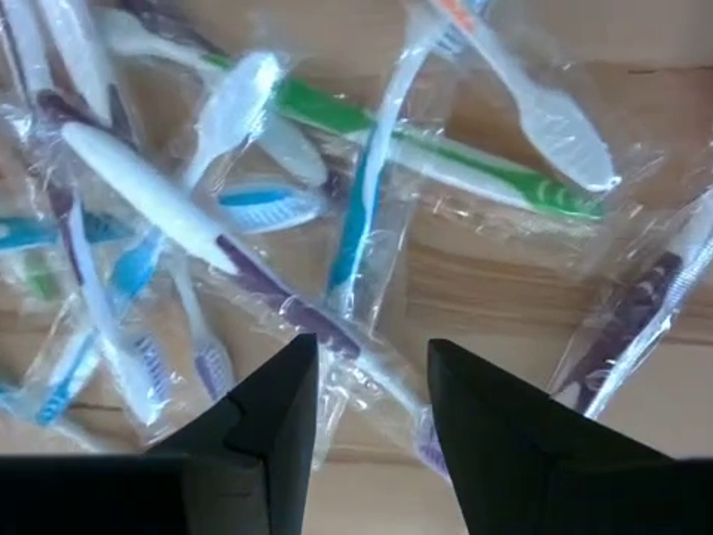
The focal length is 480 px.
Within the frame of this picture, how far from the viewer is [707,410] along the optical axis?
0.164m

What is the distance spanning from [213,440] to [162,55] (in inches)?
5.25

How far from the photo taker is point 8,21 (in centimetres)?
14.3

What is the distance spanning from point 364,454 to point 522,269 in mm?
94

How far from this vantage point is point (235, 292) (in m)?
0.172

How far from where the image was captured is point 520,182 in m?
0.150

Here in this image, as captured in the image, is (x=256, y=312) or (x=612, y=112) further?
(x=256, y=312)

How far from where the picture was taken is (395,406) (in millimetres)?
181

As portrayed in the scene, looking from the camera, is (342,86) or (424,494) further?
(424,494)

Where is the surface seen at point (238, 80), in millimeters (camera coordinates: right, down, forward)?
(-32, -51, 129)

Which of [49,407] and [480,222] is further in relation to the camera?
[49,407]

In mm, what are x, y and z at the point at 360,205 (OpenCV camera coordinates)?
(1, -19, 148)

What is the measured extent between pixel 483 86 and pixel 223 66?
0.269ft

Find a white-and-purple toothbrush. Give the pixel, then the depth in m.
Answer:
(184, 223), 0.140 m

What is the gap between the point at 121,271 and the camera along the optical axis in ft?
0.519

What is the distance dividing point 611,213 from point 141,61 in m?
0.155

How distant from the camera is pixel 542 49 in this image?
144mm

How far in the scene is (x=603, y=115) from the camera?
146mm
